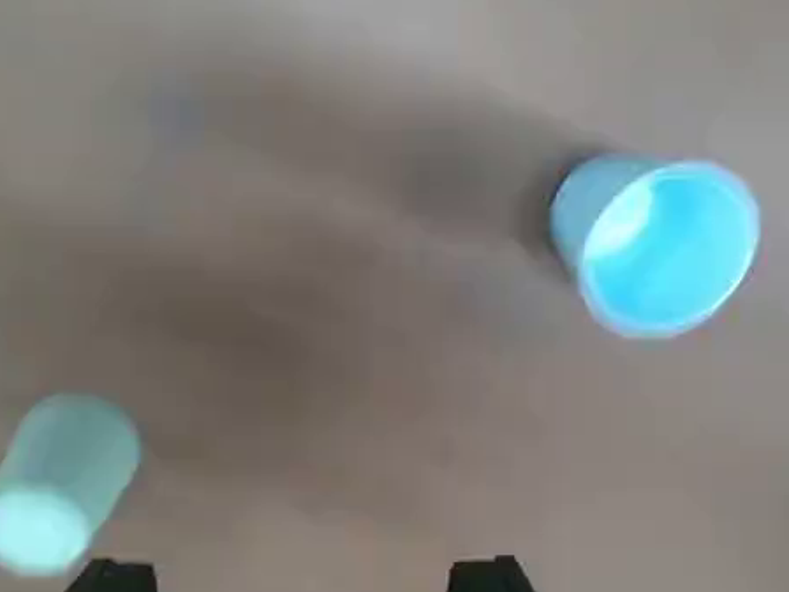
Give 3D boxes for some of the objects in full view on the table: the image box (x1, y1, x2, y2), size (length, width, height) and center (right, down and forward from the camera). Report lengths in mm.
light blue cup: [551, 155, 759, 338], [78, 74, 82], [119, -33, 353] mm

